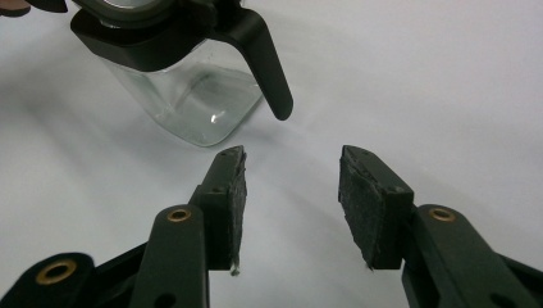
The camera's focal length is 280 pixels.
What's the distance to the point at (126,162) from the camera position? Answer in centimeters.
Somewhere near 19.0 centimeters.

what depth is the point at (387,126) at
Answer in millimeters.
The point at (387,126) sits about 161 millimeters away.

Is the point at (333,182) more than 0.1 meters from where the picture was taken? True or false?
True.

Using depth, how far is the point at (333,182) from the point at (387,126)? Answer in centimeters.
That's roughly 4.8 centimeters.

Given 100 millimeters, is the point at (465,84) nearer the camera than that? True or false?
False.

